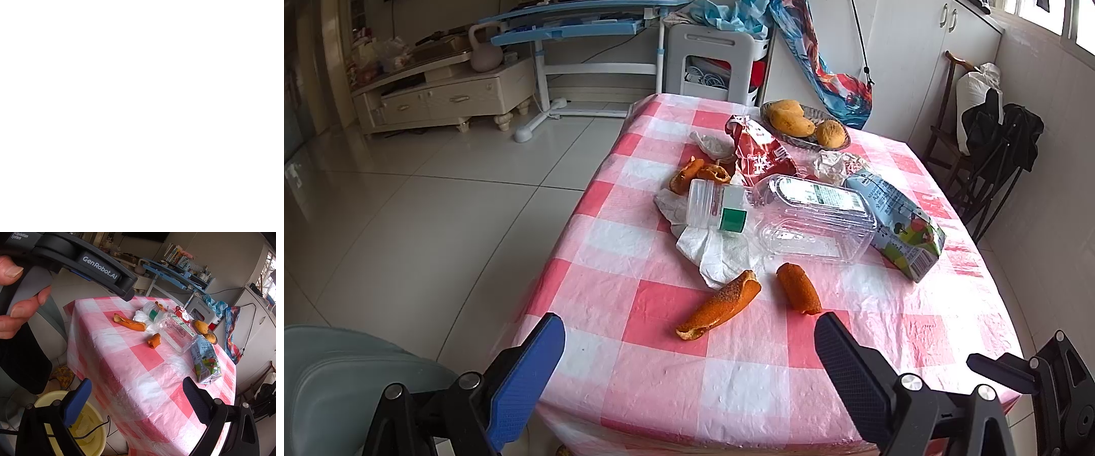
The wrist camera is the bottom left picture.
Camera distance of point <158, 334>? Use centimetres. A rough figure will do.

24 centimeters

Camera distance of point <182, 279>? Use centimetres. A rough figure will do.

92 centimeters

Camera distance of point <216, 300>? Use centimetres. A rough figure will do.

109 centimeters

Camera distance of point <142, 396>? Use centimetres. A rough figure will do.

15 centimeters

